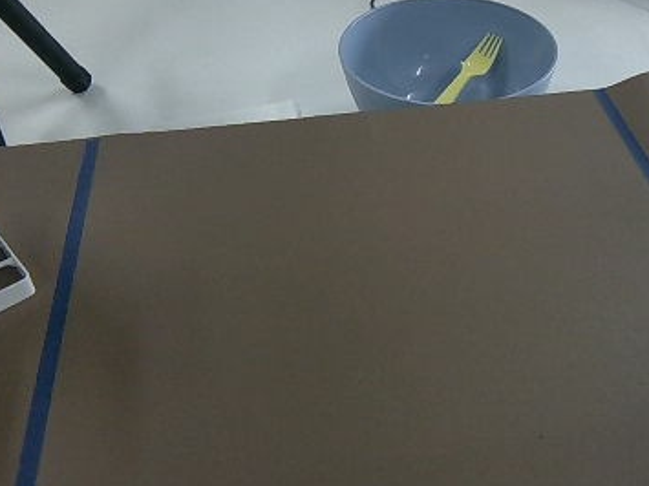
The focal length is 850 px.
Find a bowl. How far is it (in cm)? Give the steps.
Position in the image: (403, 48)
Edge pixels: (340, 59), (553, 40)
Size in pixels = sqrt((553 - 340)^2 + (59 - 40)^2) = 214 px
Actual size: about 19.5 cm
Depth = focal length * actual size / size in pixels = 850 * 19.5 / 214 = 77.5 cm
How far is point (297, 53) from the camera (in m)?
0.93
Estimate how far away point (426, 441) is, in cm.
44.1
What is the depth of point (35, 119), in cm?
83.1
